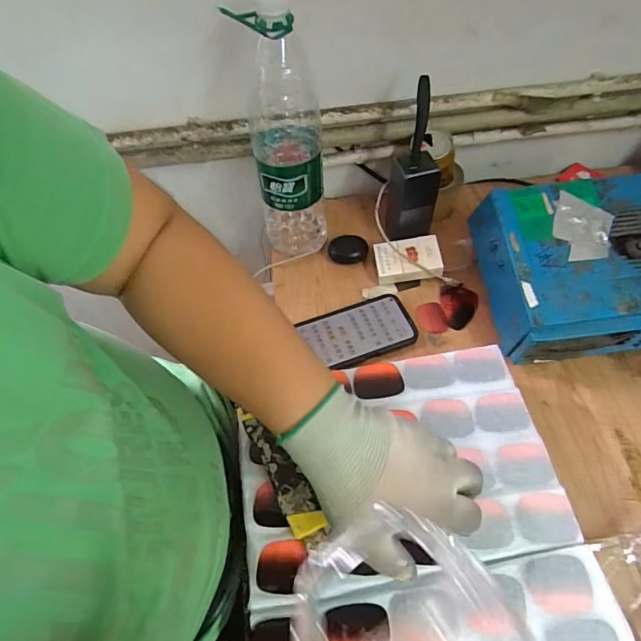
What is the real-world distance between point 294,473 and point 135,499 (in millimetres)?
130

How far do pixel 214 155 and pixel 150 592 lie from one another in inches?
21.01

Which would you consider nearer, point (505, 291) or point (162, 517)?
point (162, 517)

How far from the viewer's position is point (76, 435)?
247mm

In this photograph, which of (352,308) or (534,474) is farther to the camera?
(352,308)

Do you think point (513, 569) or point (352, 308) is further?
point (352, 308)

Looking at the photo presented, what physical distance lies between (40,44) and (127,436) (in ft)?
1.595

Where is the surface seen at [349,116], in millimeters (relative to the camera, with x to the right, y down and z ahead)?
(40, -286, 602)

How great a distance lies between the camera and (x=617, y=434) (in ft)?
1.590

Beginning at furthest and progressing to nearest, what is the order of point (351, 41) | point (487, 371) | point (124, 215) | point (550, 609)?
point (351, 41), point (487, 371), point (550, 609), point (124, 215)

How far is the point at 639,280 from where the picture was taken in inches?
18.70

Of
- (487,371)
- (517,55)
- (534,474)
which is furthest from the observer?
(517,55)

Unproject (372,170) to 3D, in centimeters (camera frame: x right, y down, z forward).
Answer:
(8.5, -24.8, 70.9)

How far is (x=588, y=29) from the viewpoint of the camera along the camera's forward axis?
24.84 inches

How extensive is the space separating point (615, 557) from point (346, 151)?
588 mm

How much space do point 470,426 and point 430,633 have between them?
0.548 feet

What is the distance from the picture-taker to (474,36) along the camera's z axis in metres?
0.601

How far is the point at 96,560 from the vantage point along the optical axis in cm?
25.1

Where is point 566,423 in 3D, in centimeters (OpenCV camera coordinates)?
(28.4, 11.9, 49.7)

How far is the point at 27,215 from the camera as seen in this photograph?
0.777ft

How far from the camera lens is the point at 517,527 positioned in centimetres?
35.2

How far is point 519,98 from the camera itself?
2.034 feet

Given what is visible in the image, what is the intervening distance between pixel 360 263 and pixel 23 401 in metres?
0.475
